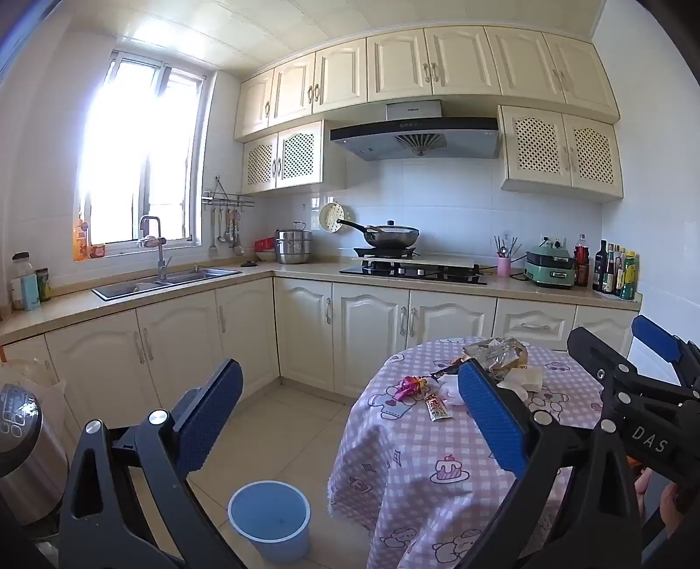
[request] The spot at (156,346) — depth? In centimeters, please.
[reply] 89.0cm
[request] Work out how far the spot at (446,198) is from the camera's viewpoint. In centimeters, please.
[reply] 160.7cm
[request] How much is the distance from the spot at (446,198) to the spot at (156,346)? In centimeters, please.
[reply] 178.5cm
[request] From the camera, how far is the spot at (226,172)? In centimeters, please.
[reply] 176.9cm
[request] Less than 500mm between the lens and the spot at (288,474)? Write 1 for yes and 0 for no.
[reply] 0
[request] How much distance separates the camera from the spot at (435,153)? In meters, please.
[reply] 1.522m
